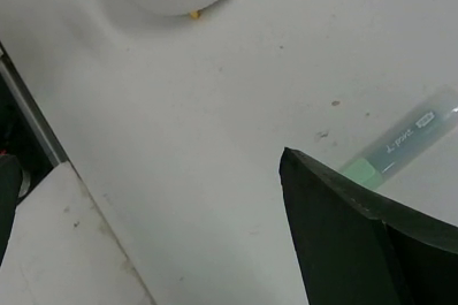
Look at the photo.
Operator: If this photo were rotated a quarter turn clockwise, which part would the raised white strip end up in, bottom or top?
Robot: top
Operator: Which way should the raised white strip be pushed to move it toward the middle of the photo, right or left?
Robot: right
